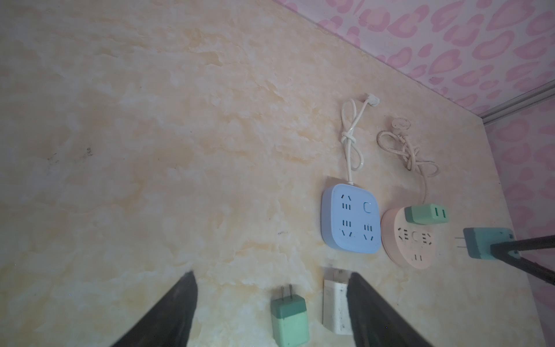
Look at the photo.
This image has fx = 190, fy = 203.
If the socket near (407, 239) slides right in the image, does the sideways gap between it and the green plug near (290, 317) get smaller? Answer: no
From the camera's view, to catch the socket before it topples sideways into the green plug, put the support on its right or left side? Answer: left
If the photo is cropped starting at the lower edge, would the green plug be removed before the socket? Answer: yes
